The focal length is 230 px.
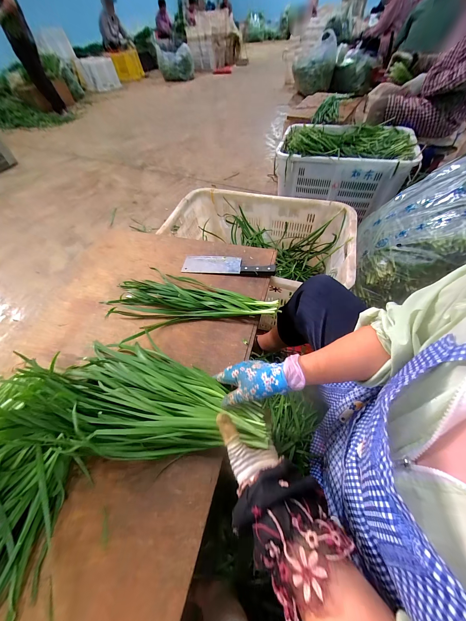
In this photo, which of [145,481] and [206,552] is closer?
[145,481]

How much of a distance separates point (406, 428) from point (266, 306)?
35.4 cm

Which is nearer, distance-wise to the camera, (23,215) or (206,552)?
(206,552)

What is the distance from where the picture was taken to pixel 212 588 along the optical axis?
1.531ft

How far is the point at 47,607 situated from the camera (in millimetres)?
296

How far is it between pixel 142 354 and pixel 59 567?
32.3cm

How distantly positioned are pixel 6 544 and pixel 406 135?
1.846m

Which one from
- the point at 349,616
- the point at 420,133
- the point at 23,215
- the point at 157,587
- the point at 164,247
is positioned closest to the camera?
the point at 349,616

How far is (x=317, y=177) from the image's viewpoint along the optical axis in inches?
43.31

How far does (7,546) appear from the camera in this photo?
317 millimetres

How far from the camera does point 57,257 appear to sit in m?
1.199

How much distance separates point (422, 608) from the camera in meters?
0.155

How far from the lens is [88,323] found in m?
0.557

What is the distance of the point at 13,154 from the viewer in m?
1.750

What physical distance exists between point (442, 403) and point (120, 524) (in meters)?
0.443

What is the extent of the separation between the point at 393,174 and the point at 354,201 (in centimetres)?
17.3

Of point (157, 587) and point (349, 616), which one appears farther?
point (157, 587)

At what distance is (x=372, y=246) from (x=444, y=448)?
79.6cm

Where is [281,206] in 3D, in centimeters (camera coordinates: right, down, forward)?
(19.1, -40.8, 88.9)

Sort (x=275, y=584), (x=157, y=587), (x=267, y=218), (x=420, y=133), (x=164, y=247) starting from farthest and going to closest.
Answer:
(x=420, y=133) → (x=267, y=218) → (x=164, y=247) → (x=157, y=587) → (x=275, y=584)

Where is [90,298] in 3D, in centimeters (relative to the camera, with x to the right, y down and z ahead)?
(-38.1, -3.2, 60.5)

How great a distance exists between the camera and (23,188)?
155.5 centimetres

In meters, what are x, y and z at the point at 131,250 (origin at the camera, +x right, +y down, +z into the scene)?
(-0.318, -0.187, 0.703)
